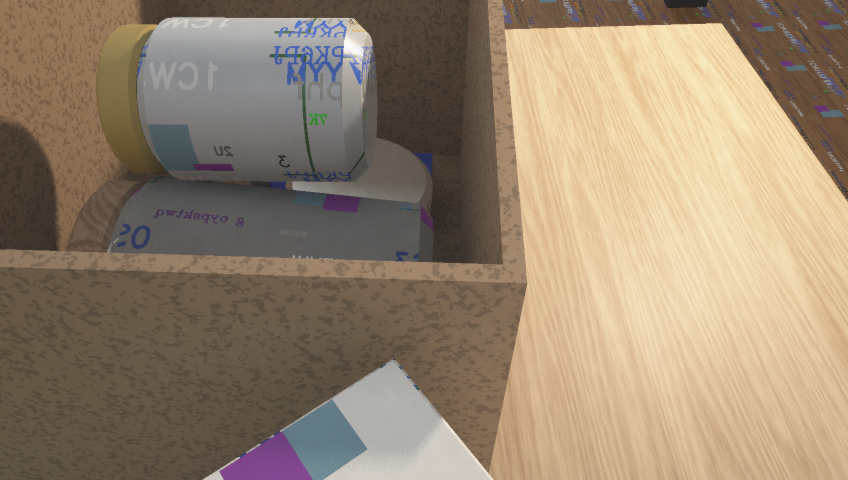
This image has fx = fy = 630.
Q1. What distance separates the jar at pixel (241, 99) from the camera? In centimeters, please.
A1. 22.5 cm

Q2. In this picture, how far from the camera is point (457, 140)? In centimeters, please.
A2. 49.1 cm

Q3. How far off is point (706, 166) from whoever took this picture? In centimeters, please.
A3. 49.9 cm

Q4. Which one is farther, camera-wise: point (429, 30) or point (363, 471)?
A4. Point (429, 30)

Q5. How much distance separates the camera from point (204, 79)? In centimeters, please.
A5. 22.5 cm

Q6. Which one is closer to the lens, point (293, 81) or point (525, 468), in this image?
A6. Point (293, 81)

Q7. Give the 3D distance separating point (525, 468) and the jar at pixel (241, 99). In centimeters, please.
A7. 23.8 cm

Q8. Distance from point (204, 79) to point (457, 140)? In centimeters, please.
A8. 28.6 cm

